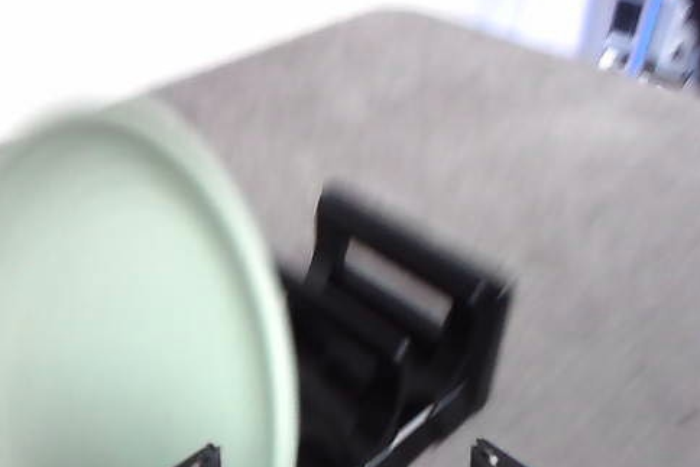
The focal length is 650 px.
### If this photo were printed across a two-page spread, which page would the green plate at pixel (91, 347) be on, left or right?
left

### If this photo were printed as a transparency, would the green plate at pixel (91, 347) appear on the right or left when viewed face-up?
left

